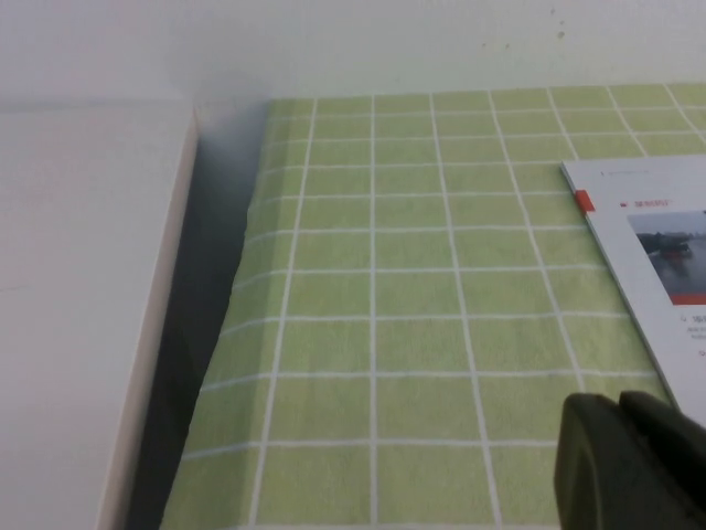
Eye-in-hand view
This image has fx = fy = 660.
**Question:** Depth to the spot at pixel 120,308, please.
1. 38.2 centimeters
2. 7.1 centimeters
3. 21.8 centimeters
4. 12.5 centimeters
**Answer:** 1

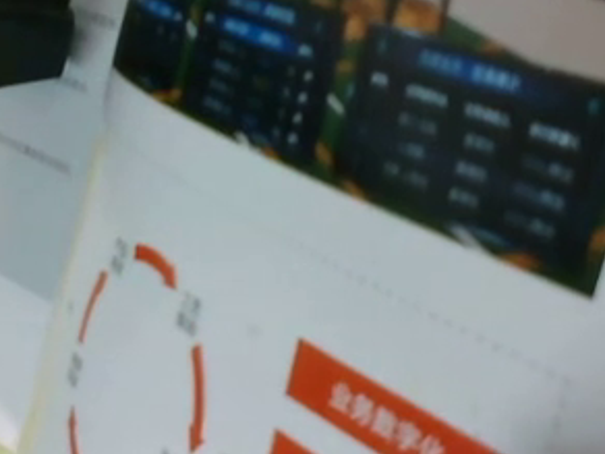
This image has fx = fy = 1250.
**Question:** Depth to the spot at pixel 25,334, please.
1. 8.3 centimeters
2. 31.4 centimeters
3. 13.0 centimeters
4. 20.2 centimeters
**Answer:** 2

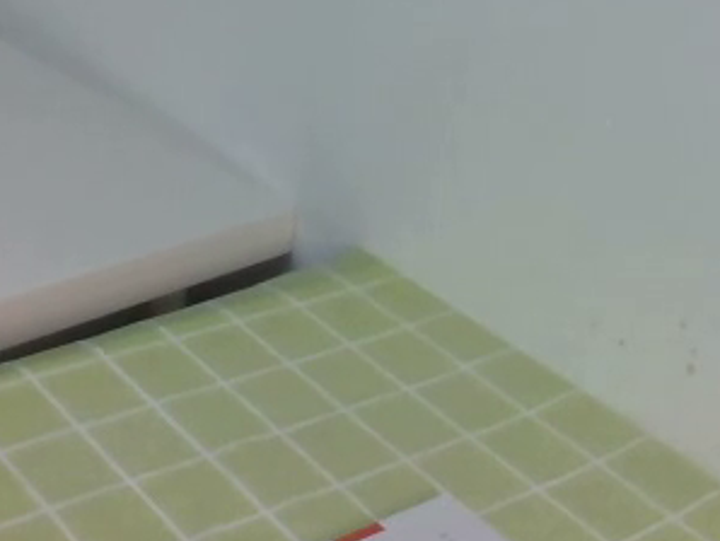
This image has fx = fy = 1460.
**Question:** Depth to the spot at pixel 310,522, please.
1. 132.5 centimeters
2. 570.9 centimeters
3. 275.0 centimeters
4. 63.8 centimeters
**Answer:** 4

